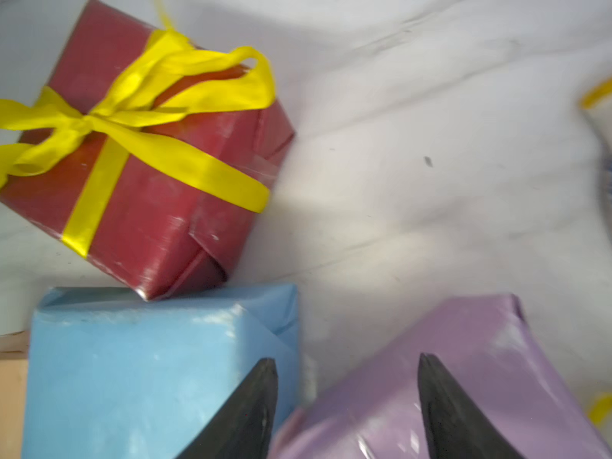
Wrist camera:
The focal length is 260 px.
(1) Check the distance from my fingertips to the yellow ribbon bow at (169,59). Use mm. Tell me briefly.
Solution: Roughly 170 millimetres.
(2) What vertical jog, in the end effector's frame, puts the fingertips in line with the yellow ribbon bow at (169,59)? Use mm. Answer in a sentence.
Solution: The TCP, moving up or down in the gripper frame to center on the yellow ribbon bow at (169,59), needs to go 100 millimetres up.
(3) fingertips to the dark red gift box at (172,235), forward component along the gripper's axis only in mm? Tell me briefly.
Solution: The dark red gift box at (172,235): 56 millimetres.
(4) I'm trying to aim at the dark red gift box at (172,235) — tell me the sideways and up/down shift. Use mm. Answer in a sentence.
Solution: The offset is 93 millimetres to the left and 22 millimetres up.
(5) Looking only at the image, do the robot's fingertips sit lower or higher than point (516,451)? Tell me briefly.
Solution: The robot's fingertips are higher in the image.
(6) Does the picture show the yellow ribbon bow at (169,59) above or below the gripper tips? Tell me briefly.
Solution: The yellow ribbon bow at (169,59) appears above the gripper tips in the picture.
